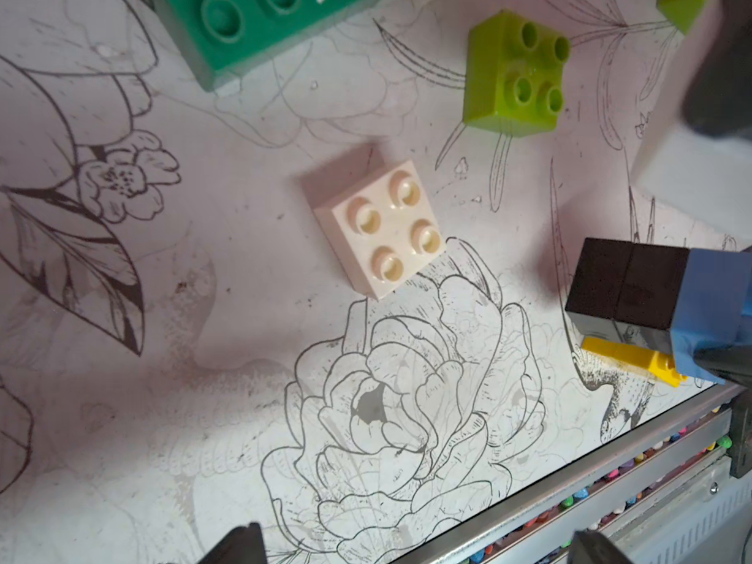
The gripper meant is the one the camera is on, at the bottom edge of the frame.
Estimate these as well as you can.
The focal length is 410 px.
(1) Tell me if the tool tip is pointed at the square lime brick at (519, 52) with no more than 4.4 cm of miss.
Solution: no
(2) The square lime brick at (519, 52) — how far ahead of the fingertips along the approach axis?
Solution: roughly 0.104 m
